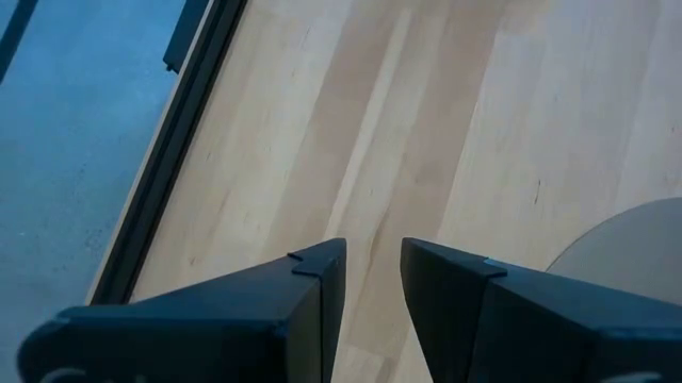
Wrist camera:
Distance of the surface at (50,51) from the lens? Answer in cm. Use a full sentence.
In this image, the depth of the surface at (50,51) is roughly 124.0 cm.
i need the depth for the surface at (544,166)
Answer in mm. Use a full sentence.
From the lens, the surface at (544,166) is about 307 mm away.
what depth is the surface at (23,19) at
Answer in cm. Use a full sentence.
From the lens, the surface at (23,19) is about 127.0 cm away.
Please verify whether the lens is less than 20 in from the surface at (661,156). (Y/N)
Y.
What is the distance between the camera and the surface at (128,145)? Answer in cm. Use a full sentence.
From the viewpoint of this photo, the surface at (128,145) is 116.7 cm away.
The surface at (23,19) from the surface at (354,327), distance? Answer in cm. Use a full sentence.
Taking depth into account, the surface at (23,19) and the surface at (354,327) are 172.0 cm apart.
